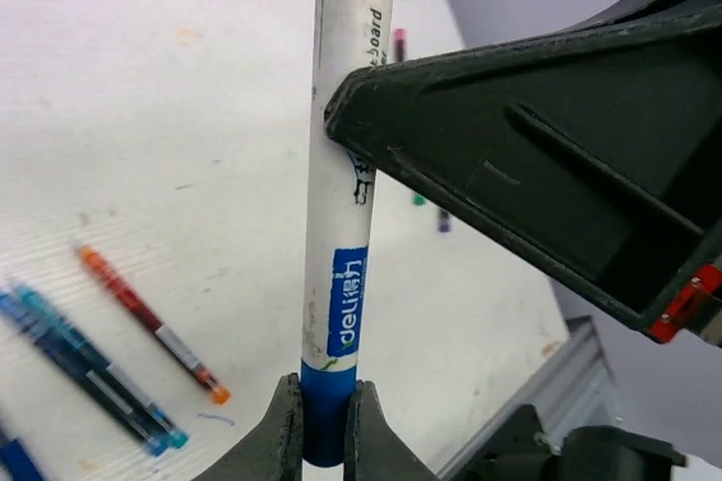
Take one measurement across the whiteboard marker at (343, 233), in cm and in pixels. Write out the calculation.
Real span ≈ 1.4 cm
Endpoints: (307, 232), (369, 234)
Apparent span = √((369 − 307)² + (234 − 232)²) = 62 px
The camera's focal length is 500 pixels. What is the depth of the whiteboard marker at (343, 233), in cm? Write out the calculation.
Depth = focal length × real span / apparent span = 500 × 1.4 / 62 = 11.3 cm
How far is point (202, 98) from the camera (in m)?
0.33
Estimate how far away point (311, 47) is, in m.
0.41
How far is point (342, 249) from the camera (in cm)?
10.7
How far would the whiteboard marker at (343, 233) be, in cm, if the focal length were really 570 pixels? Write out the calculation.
Depth = focal length × real span / apparent span = 570 × 1.4 / 62 = 12.9 cm
